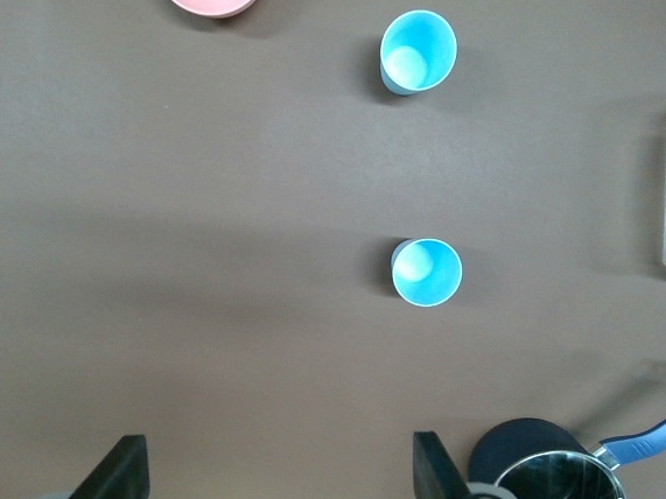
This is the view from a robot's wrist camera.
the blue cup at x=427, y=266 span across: 8.7 centimeters
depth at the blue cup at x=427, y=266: 56.4 centimeters
